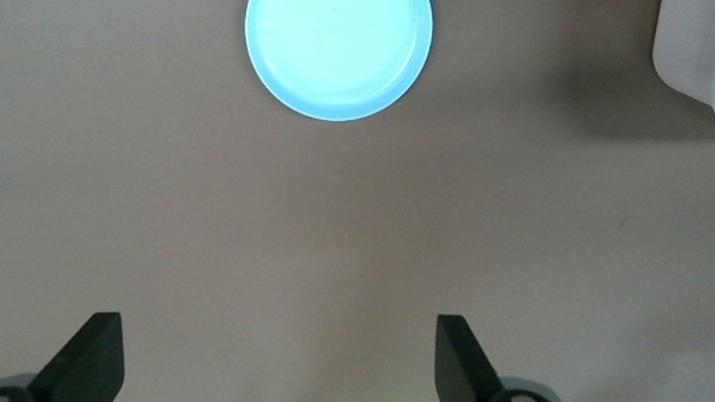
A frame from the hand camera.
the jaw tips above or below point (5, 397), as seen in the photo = Above.
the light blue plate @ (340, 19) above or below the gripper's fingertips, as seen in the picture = Above.
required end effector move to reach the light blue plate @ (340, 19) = Right by 3.8 centimetres / up by 15.3 centimetres / forward by 38.9 centimetres.
